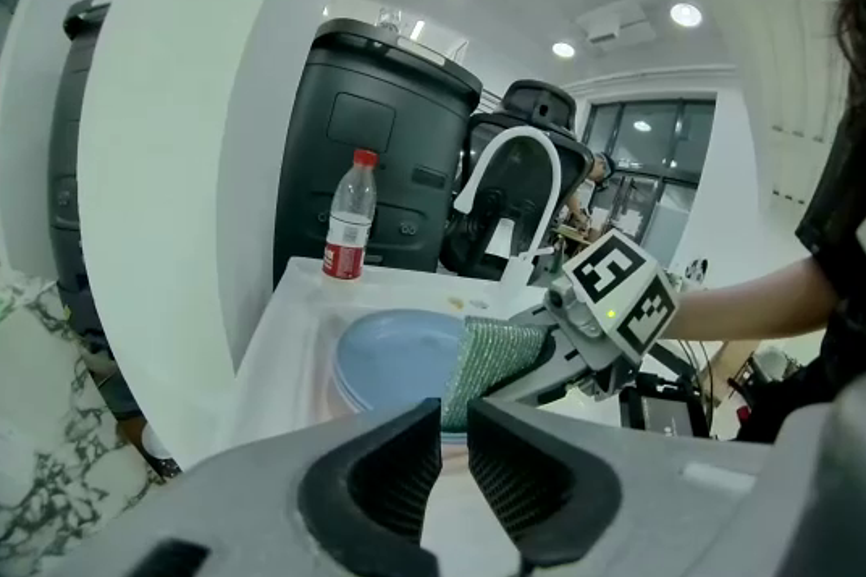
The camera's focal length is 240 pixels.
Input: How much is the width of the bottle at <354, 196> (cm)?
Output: About 5.9 centimetres.
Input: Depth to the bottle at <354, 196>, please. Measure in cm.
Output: About 32.2 centimetres.
